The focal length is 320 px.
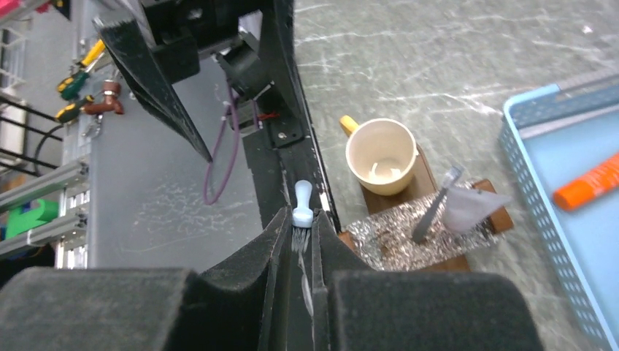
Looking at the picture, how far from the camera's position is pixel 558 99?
0.390m

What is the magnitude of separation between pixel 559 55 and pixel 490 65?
92 millimetres

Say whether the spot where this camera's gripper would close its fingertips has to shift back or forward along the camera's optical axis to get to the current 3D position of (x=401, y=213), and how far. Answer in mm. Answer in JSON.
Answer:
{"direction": "forward", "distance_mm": 234}

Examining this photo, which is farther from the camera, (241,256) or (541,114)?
(541,114)

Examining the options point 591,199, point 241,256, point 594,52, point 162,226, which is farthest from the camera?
point 162,226

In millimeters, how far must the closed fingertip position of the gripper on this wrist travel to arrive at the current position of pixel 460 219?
236

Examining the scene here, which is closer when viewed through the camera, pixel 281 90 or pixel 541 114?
pixel 281 90

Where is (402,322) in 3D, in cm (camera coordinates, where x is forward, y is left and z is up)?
(3.0, -0.8, -1.4)

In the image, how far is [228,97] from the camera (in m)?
0.627

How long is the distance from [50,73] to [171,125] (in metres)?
2.738

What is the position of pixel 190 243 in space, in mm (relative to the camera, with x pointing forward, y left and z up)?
(557, 221, -123)

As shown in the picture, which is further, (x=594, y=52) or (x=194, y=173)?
(x=194, y=173)

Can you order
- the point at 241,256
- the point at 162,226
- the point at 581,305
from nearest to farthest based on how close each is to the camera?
the point at 241,256 → the point at 581,305 → the point at 162,226

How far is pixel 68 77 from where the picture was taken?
2.610 feet

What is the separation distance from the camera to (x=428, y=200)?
14.93 inches

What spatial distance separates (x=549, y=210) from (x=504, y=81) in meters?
0.231

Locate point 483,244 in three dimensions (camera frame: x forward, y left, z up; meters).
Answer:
(0.347, -0.185, -0.078)

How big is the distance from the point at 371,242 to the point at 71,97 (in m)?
0.834

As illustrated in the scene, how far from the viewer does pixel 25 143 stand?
2.002 meters

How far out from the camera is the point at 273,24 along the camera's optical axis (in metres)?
0.252

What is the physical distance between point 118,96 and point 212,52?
0.590 m

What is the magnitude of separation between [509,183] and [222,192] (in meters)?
0.455

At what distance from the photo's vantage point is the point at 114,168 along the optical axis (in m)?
0.670

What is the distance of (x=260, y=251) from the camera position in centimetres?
9.2

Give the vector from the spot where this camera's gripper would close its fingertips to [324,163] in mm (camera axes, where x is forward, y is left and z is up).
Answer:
(378, -21, 36)

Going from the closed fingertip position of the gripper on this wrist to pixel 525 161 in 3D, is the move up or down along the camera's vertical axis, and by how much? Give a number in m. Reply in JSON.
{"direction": "up", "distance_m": 0.032}

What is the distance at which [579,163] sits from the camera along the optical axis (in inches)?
16.19
